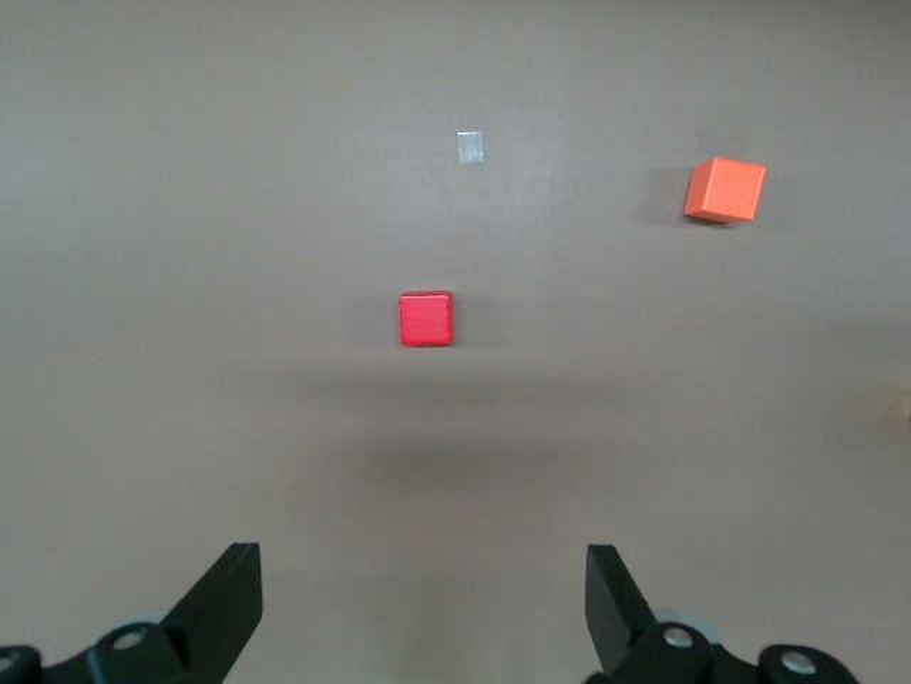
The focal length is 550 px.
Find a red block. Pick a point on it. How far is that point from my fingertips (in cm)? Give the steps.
Where the fingertips would meet: pixel (425, 557), depth ≈ 16.4 cm
Red block: pixel (427, 318), depth ≈ 52.8 cm
Forward = object depth - fingertip depth = 52.8 - 16.4 = 36.4 cm
Right of the fingertips ≈ -2.0 cm
Down from the fingertips ≈ -9.1 cm
Total distance = sqrt(forward^2 + right^2 + down^2) = sqrt(36.4^2 + (-2.0)^2 + (-9.1)^2) = 37.6 cm
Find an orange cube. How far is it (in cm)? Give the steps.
Position in the image: (725, 191)
Opposite edges: (689, 184), (760, 199)
Size in pixels = sqrt((760 - 689)^2 + (199 - 184)^2) = 73 px
Physical size ≈ 6.5 cm
Depth = focal length * physical size / size in pixels = 550 * 6.5 / 73 = 49.0 cm
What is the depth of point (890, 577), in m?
0.615
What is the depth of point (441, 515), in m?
0.614
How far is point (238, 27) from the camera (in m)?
0.534
